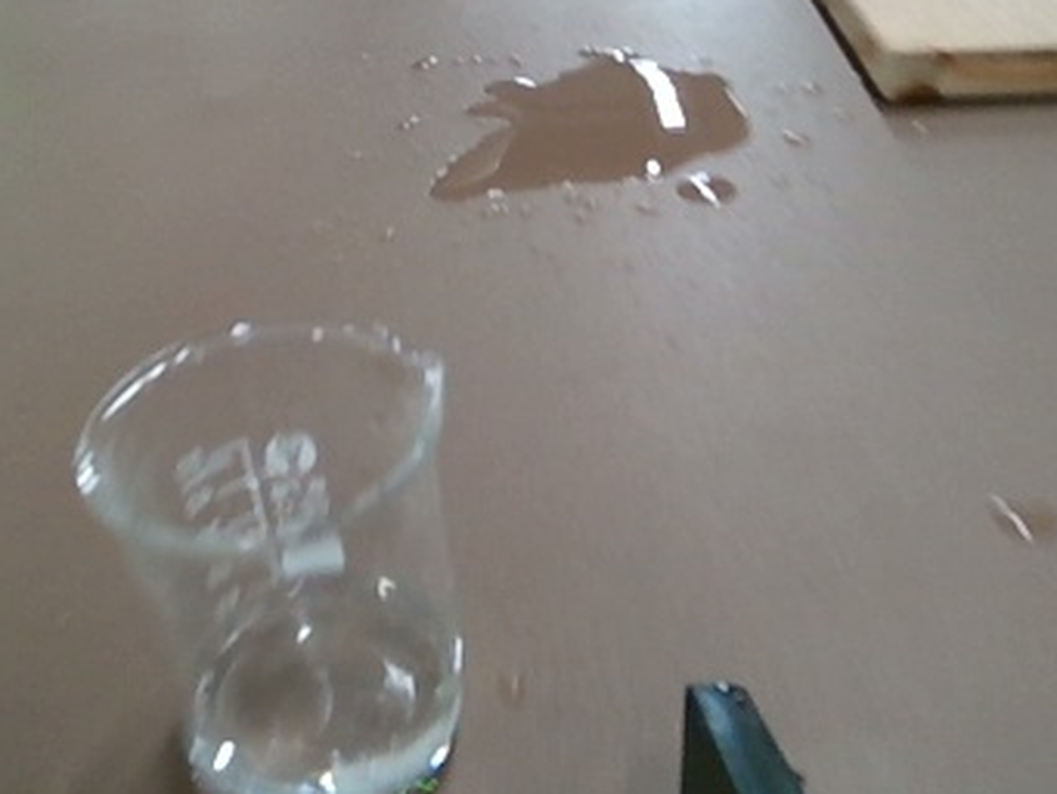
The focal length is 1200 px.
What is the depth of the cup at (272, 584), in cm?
21.5
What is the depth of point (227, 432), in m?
0.265
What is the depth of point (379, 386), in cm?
27.3
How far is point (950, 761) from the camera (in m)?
0.174
